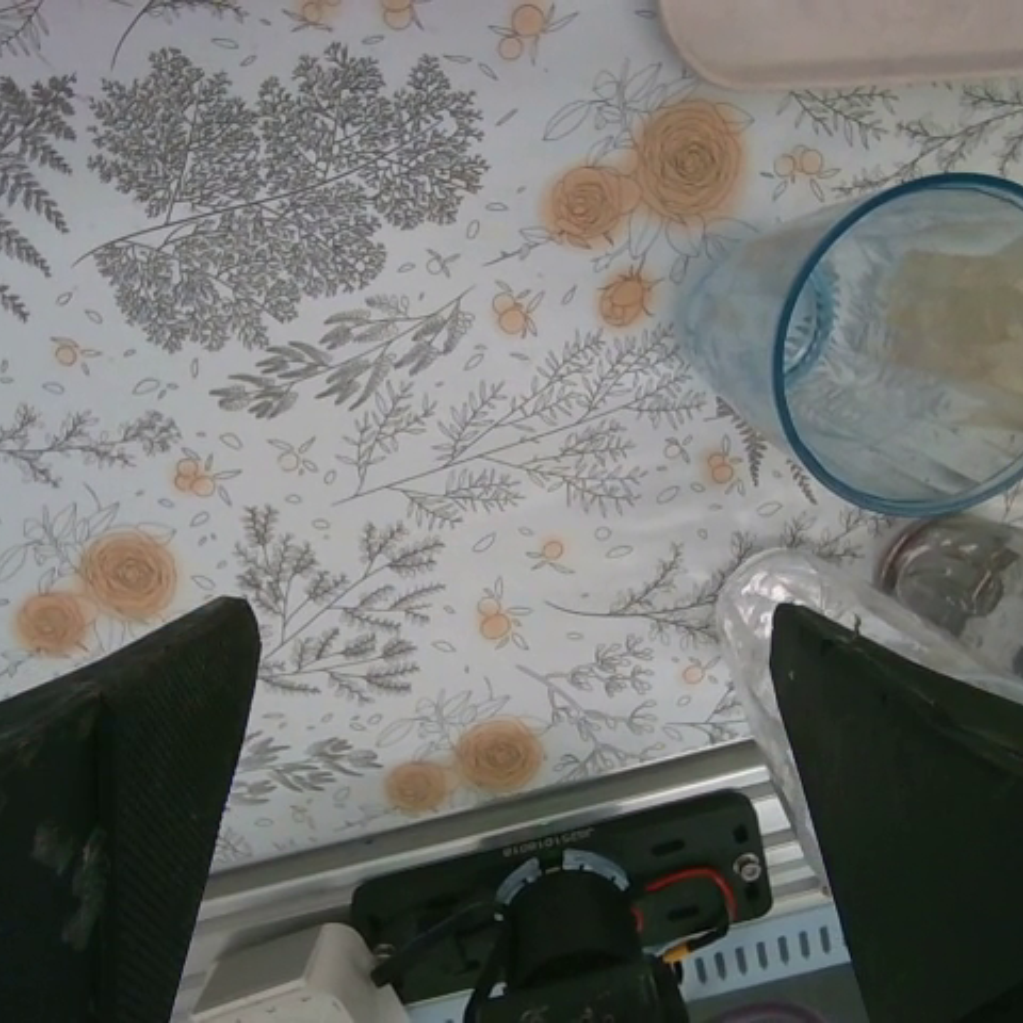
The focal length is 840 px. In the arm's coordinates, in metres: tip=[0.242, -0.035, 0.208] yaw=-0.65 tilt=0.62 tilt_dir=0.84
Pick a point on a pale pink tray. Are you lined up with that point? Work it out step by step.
Pale pink tray: pixel (747, 43)
Going straight down, the gripper lands at: (487, 437)
Gap right in the image ~ 0.096 m
Gap up in the image ~ 0.146 m
Image right, in the arm's axes = (cos(yaw), sin(yaw)) = (cos(-0.65), sin(-0.65)) = (0.796, -0.605)
Image up, in the arm's axes = (-sin(yaw), cos(yaw)) = (0.605, 0.796)
Move = gap right * image right + gap up * image up = 0.096 * (0.796, -0.605) + 0.146 * (0.605, 0.796) = (0.165, 0.058) m
New position = tip + move = (0.242, -0.035) + (0.165, 0.058) = (0.407, 0.023) m
Distance to move = sqrt(0.165**2 + 0.058**2) = 0.175 m
Lined up (within 0.02 m)? 0.175 >= 0.02, so no
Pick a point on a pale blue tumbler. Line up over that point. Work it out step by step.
Pale blue tumbler: pixel (906, 335)
Going straight down, the gripper lands at: (487, 437)
Gap right in the image ~ 0.148 m
Gap up in the image ~ 0.042 m
Image right, in the arm's axes = (cos(yaw), sin(yaw)) = (cos(-0.65), sin(-0.65)) = (0.796, -0.605)
Image up, in the arm's axes = (-sin(yaw), cos(yaw)) = (0.605, 0.796)
Move = gap right * image right + gap up * image up = 0.148 * (0.796, -0.605) + 0.042 * (0.605, 0.796) = (0.143, -0.056) m
New position = tip + move = (0.242, -0.035) + (0.143, -0.056) = (0.385, -0.091) m
Distance to move = sqrt(0.143**2 + (-0.056)**2) = 0.154 m
Already lined up (within 0.02 m)? 0.154 >= 0.02, so no
